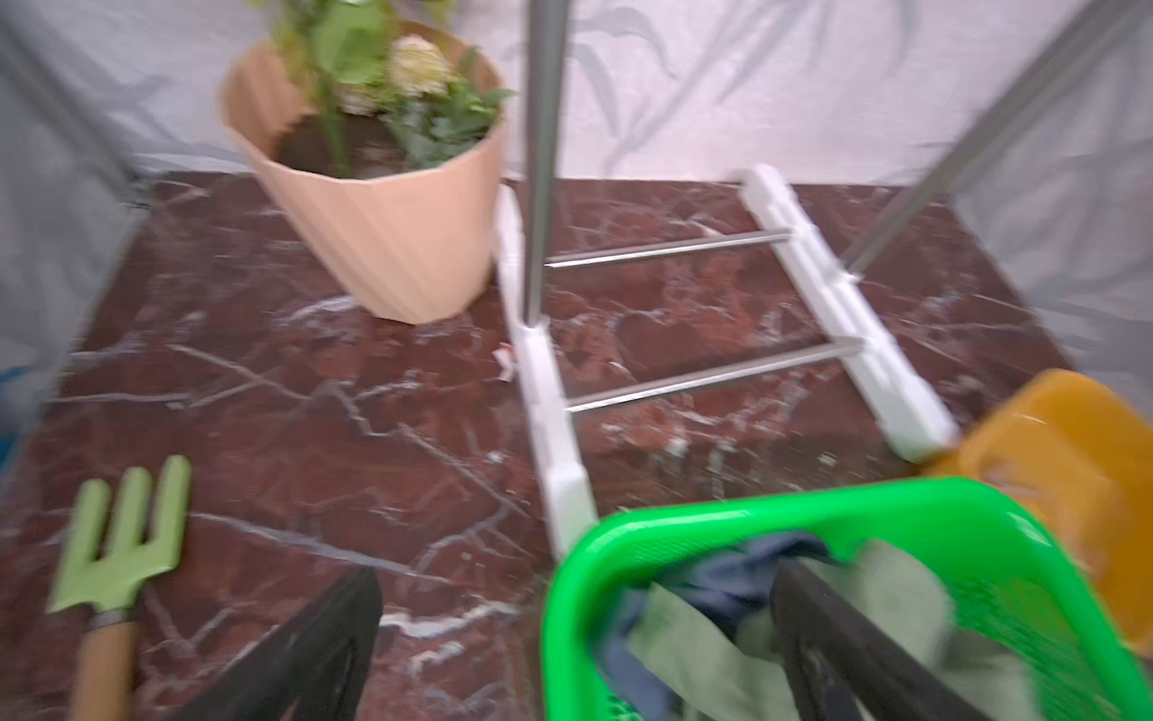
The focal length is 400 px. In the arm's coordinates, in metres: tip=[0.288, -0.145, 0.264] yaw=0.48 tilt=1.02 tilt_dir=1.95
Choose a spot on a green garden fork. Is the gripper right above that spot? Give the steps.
Green garden fork: at (119, 536)
Where the gripper would land: (523, 610)
Gap right in the picture ≈ -0.298 m
Gap up in the picture ≈ 0.043 m
Picture right, in the arm's axes = (cos(yaw), sin(yaw)) = (cos(0.48), sin(0.48)) = (0.887, 0.462)
Picture up, in the arm's axes = (-sin(yaw), cos(yaw)) = (-0.462, 0.887)
Move = gap right × picture right + gap up × picture up = -0.298 × (0.887, 0.462) + 0.043 × (-0.462, 0.887) = (-0.284, -0.100) m
Goal = tip + move = (0.288, -0.145) + (-0.284, -0.100) = (0.004, -0.245) m
Distance to move = √((-0.284)² + (-0.100)²) = 0.301 m
Lined up (within 0.02 m)? 0.301 ≥ 0.02, so no
